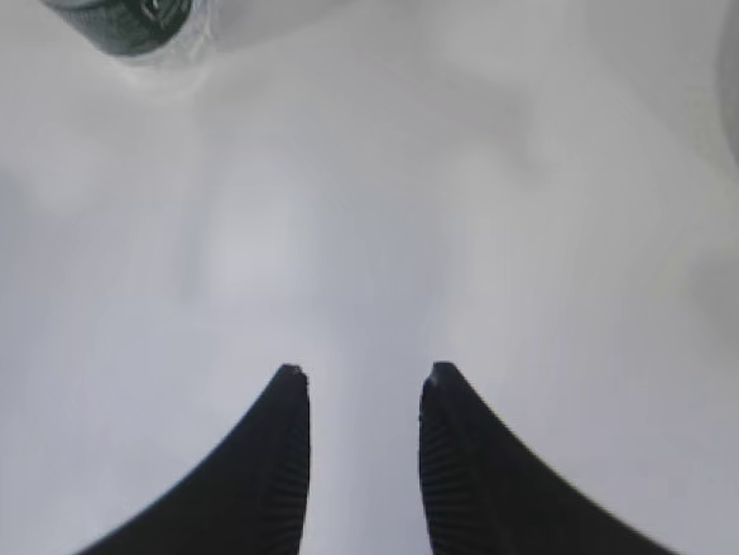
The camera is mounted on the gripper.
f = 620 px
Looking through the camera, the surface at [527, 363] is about 31.0 cm away.
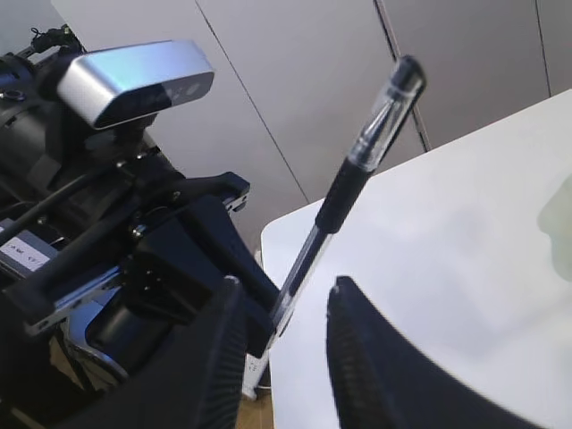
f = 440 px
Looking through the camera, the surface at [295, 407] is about 50.0 cm away.
